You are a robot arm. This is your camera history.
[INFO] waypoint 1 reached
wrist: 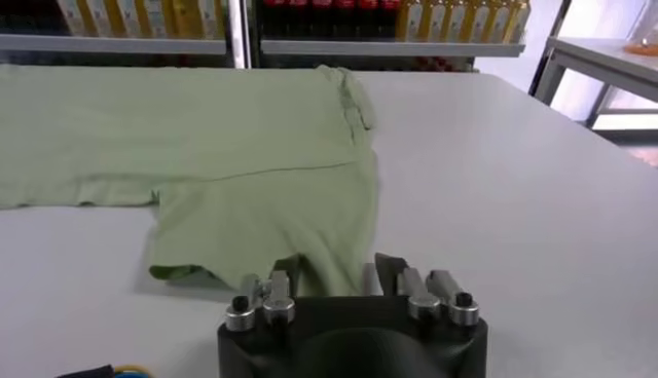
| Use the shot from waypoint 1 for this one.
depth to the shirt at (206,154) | 13.4 inches |
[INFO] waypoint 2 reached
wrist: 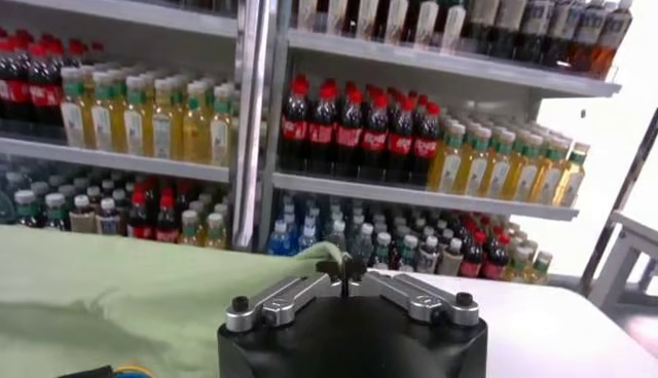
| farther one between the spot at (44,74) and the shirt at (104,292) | the spot at (44,74) |
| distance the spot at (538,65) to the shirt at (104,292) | 41.1 inches |
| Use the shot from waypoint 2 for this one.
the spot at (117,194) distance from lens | 38.2 inches |
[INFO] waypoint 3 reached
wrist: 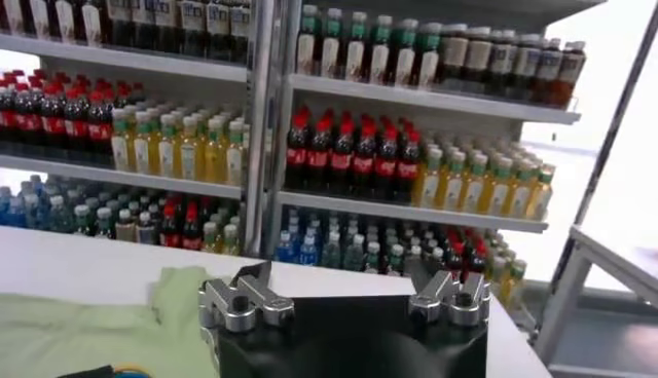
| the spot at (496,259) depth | 44.5 inches |
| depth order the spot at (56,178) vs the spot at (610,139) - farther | the spot at (56,178) |
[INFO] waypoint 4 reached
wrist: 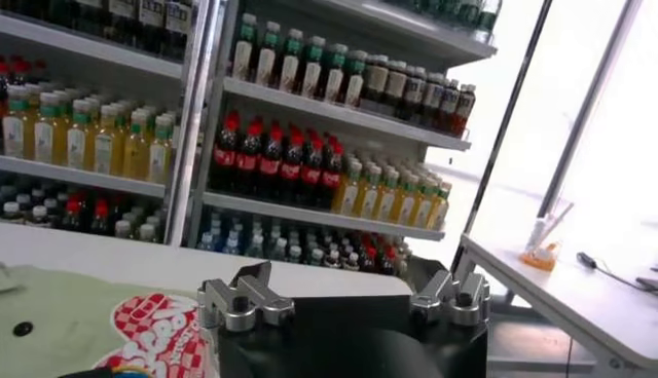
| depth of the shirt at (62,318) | 12.9 inches |
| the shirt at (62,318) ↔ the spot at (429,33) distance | 47.4 inches |
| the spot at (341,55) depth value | 42.8 inches |
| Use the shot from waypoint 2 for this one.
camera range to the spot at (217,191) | 43.8 inches |
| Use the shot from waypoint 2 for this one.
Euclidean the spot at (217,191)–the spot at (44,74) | 20.4 inches |
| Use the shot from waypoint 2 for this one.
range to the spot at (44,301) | 11.1 inches |
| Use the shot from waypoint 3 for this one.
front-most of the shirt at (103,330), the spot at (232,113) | the shirt at (103,330) |
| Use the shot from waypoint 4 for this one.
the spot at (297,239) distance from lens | 50.9 inches |
